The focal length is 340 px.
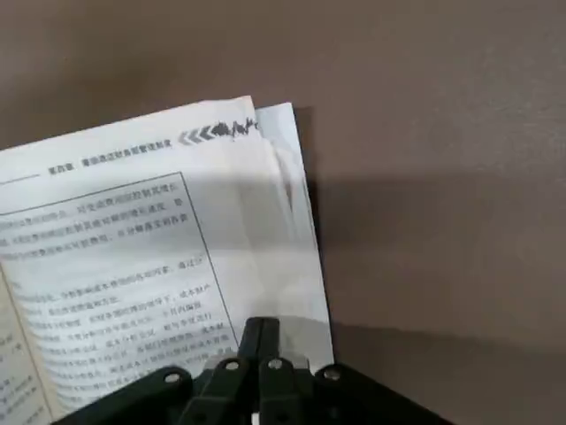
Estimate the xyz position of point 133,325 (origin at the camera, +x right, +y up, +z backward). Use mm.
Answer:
(-69, -51, -156)

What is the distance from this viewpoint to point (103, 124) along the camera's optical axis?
19.2cm

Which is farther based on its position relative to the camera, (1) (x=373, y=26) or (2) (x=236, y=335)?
(2) (x=236, y=335)

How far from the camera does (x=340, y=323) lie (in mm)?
154

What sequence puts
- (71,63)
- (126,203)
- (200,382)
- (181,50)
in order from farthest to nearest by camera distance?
(71,63), (181,50), (126,203), (200,382)

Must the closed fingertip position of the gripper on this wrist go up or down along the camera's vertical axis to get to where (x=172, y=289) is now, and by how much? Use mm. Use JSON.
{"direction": "up", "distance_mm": 21}

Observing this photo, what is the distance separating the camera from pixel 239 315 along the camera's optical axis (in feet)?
0.495

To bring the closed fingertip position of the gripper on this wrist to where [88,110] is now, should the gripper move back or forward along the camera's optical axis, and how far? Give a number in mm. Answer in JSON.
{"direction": "forward", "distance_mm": 40}

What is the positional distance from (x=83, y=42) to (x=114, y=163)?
98mm

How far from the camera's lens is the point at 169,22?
0.546ft

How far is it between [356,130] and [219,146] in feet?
0.184

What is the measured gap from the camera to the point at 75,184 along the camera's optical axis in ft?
0.479

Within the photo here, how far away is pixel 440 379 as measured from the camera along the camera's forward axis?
0.459 feet

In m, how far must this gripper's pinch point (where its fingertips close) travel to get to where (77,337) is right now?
0.087

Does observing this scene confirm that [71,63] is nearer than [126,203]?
No

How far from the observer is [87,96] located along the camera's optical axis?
7.67 inches

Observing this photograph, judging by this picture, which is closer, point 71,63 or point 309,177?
point 309,177

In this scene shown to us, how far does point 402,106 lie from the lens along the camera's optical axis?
132 millimetres

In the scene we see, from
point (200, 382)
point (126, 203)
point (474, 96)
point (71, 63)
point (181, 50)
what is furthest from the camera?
point (71, 63)

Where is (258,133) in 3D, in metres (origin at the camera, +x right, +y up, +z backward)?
(-0.010, 0.032, -0.138)

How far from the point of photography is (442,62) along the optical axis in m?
0.124

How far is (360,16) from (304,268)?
4.12 inches

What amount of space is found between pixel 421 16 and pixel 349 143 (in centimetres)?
5.2

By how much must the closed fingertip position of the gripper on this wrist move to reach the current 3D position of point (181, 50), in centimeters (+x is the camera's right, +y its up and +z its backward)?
(-4.2, 13.5, -1.1)

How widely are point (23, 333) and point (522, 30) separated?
23.7 centimetres

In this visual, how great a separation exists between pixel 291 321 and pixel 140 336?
0.070m

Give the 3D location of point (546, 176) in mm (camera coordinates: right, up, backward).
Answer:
(90, 13, -117)
